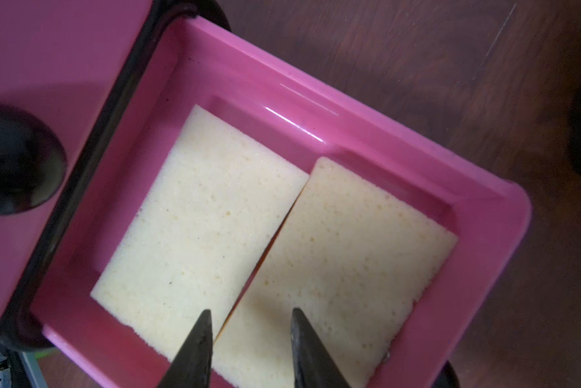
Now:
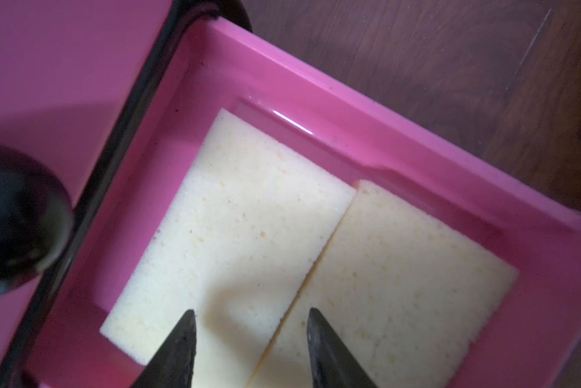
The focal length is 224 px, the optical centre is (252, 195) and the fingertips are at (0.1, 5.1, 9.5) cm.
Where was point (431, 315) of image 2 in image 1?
[378, 276]
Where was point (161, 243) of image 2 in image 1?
[142, 219]
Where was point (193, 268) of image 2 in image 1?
[169, 241]
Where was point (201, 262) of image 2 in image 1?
[176, 237]
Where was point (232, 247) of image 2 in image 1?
[202, 224]
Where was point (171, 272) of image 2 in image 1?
[150, 245]
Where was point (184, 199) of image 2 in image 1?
[162, 182]
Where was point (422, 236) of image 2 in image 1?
[372, 206]
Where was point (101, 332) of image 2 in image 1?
[91, 295]
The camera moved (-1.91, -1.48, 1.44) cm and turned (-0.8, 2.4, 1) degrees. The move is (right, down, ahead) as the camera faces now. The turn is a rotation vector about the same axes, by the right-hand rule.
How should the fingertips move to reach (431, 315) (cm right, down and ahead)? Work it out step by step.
Same point in image 1: (378, 276)
Lens distortion: small
Corrected for the turn = (378, 276) rotated by (0.8, -2.4, -1) degrees = (367, 269)
Parallax in x = 367 - 431 = -64 px
Pixels from centre = 367 - 252 = 115 px
Depth = (focal length * move right - pixels from centre * move ahead) / parallax = (224 * (-1.91) - 115 * 1.44) / (-64) = (-427.84 - 165.6) / (-64) = -593.44 / (-64) = 9.3 cm
Right of the camera ≈ 7.4 cm
Down from the camera ≈ 4.6 cm
From the fingertips = (right, down, depth) - fingertips = (7.4, 4.6, 9.3) - (0.1, 5.1, 9.5) = (7.3, -0.5, -0.2) cm
Between the fingers? no
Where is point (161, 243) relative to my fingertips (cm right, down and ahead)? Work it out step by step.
Same point in image 1: (142, 219)
Lens distortion: small, but non-square pixels can throw off triangulation
Depth ≈ 10.6 cm
Right of the camera ≈ -4.3 cm
Down from the camera ≈ 2.1 cm
From the fingertips = (right, down, depth) - fingertips = (-4.3, 2.1, 10.6) - (0.1, 5.1, 9.5) = (-4.4, -3.0, 1.1) cm
Between the fingers? no
